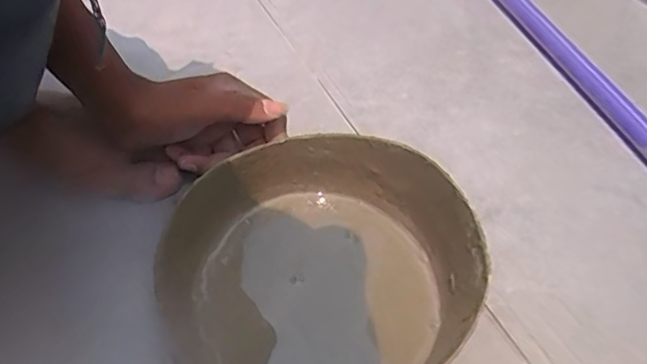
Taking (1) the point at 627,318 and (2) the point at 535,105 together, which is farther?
(2) the point at 535,105

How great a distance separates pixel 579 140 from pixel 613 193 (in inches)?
2.02

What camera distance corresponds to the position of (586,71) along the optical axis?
49.6 centimetres

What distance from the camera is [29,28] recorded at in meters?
0.31

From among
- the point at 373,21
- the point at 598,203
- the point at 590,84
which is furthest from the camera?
the point at 373,21

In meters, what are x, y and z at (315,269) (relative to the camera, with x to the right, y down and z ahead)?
(-0.007, 0.060, 0.400)

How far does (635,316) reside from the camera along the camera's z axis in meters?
0.39

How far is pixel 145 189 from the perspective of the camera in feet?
1.40

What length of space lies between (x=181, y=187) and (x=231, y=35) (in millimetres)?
177

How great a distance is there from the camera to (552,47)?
523 millimetres

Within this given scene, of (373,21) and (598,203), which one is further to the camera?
(373,21)

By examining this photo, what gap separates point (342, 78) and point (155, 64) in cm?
17.6

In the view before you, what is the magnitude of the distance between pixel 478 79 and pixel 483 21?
0.08m

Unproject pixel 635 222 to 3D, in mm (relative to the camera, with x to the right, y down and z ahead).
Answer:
(213, 28, 437)

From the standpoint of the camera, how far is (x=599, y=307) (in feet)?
1.30

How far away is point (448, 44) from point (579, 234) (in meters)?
0.21

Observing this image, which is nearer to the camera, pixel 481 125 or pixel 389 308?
pixel 389 308

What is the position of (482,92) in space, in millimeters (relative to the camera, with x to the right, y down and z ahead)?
(129, -75, 508)

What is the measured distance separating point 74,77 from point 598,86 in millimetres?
406

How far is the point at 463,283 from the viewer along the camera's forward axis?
13.71 inches

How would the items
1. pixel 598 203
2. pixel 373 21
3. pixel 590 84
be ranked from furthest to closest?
pixel 373 21 → pixel 590 84 → pixel 598 203

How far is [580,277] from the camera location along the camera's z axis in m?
0.41

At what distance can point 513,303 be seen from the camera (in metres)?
0.40
